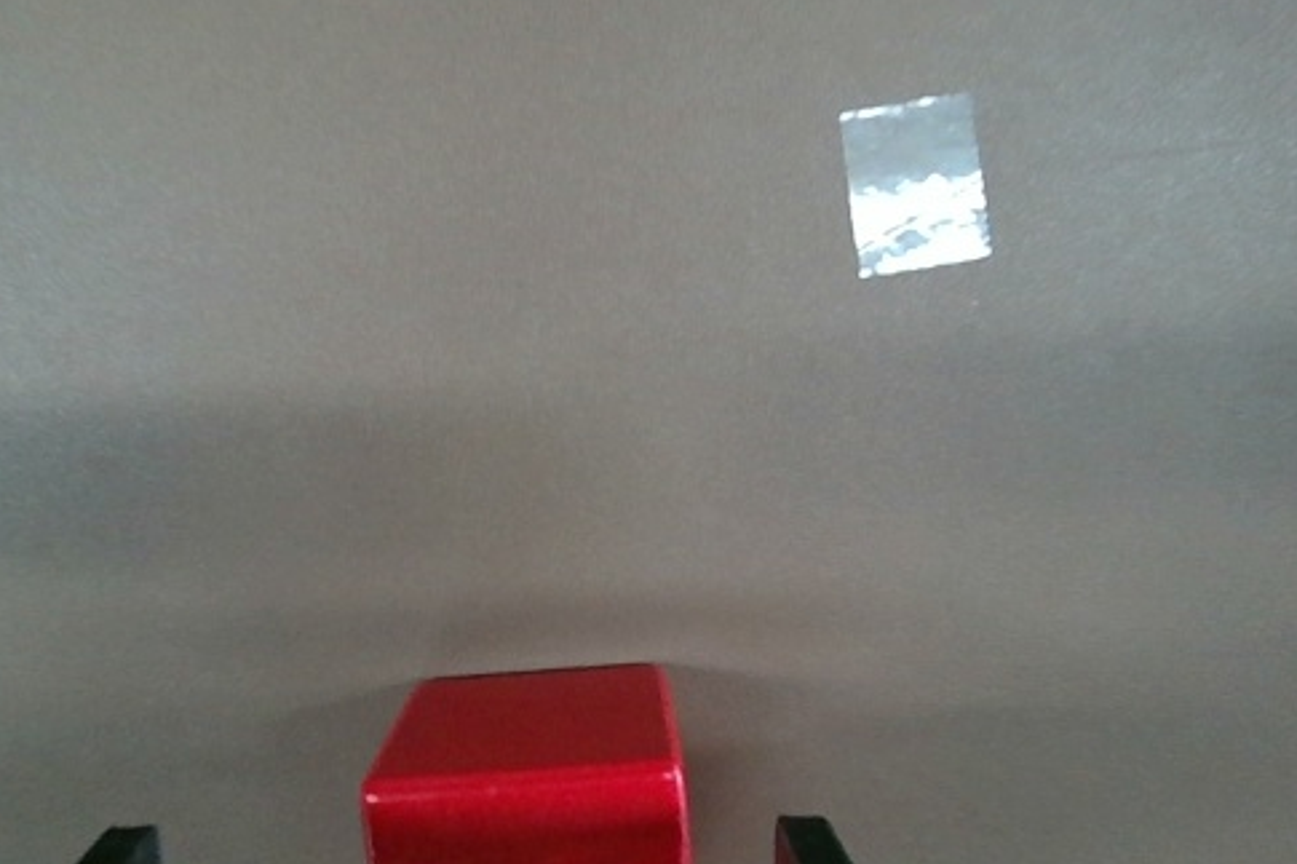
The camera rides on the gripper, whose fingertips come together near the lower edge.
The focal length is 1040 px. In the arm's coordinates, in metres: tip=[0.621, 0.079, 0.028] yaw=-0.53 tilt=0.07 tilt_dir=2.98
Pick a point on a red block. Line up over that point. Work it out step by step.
Red block: at (522, 798)
Spot straight below the gripper: (475, 842)
Offset right in the picture ~ 0.009 m
Offset up in the picture ~ 0.011 m
Picture right, in the arm's axes = (cos(yaw), sin(yaw)) = (cos(-0.53), sin(-0.53)) = (0.863, -0.506)
Picture up, in the arm's axes = (-sin(yaw), cos(yaw)) = (0.506, 0.863)
Move = offset right * picture right + offset up * picture up = 0.009 * (0.863, -0.506) + 0.011 * (0.506, 0.863) = (0.013, 0.005) m
Goal = tip + move = (0.621, 0.079) + (0.013, 0.005) = (0.634, 0.084) m
Distance to move = sqrt(0.013**2 + 0.005**2) = 0.014 m
Already lined up (within 0.02 m)? 0.014 < 0.02, so yes
